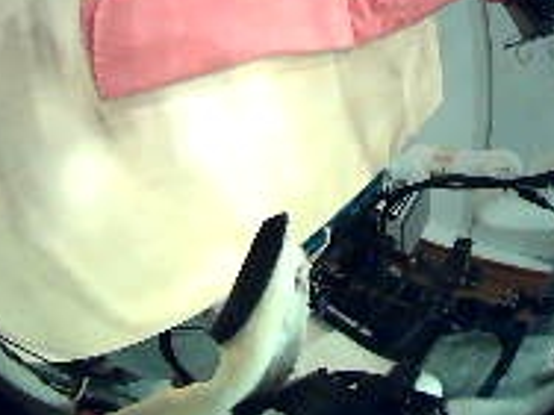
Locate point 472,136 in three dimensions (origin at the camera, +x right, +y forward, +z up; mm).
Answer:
(1084, 944, 263)

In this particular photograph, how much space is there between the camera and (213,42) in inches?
5.65

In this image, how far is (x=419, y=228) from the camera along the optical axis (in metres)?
1.455

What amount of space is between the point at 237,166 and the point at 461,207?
1671 mm

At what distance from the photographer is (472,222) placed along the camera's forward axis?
1.315 metres

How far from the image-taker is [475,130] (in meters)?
0.910

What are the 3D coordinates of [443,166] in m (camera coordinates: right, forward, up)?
(0.358, 0.416, 0.055)

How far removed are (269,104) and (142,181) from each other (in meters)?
0.155

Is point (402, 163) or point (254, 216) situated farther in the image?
point (402, 163)

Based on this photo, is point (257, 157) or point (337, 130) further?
point (337, 130)

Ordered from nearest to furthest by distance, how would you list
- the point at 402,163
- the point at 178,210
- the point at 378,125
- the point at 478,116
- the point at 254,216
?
the point at 178,210 → the point at 254,216 → the point at 378,125 → the point at 402,163 → the point at 478,116

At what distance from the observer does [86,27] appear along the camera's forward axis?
0.328 ft

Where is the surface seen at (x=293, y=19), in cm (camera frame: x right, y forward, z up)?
(1.7, 18.0, 19.9)

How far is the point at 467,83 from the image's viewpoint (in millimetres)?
773

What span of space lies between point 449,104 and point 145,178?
135.3 centimetres

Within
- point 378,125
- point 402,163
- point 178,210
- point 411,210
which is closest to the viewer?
point 178,210

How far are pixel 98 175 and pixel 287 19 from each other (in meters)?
0.246

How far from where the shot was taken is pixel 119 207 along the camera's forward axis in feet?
0.629

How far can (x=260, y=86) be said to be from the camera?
216 millimetres

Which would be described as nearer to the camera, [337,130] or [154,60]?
[154,60]

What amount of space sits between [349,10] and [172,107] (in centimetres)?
28.1

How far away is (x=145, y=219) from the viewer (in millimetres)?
211

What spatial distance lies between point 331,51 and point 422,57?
40.0cm
